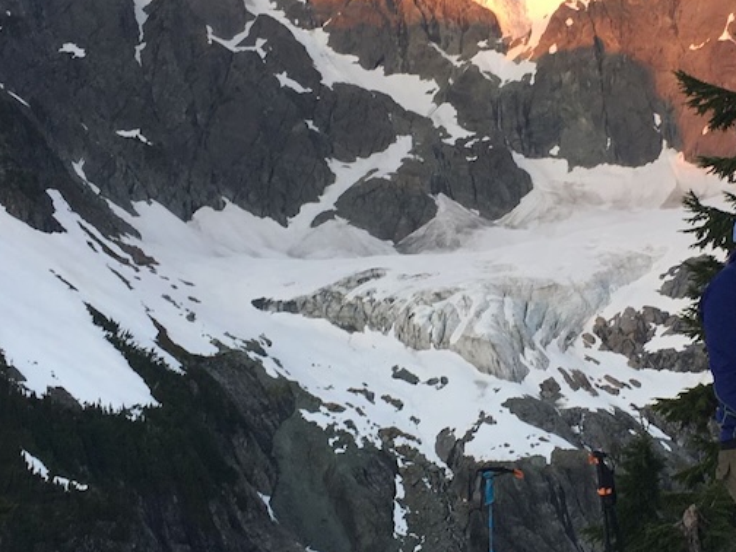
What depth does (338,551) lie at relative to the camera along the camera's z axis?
76613 mm

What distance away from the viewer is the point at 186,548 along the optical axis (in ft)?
202

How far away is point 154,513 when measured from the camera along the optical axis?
60.6 m

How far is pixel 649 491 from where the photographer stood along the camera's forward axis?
20.5 m

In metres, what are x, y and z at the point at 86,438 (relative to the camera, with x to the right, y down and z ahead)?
(-15.43, 9.21, 59.41)

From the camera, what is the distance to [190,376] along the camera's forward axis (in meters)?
79.9

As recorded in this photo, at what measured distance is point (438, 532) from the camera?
7681 cm

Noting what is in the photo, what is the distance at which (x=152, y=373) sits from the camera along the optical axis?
243ft

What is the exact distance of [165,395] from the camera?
72.2m

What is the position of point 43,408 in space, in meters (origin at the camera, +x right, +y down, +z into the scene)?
(-17.54, 7.35, 58.74)

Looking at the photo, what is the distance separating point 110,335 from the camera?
74.5 meters

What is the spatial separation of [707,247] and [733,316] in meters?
10.6

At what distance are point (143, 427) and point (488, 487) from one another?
58.5 meters

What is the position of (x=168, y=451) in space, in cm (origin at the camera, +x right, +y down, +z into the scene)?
(-1206, 1101, 6501)
